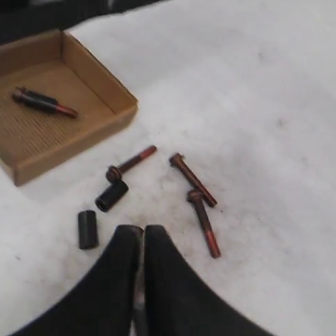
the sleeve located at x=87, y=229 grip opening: 1.8 cm
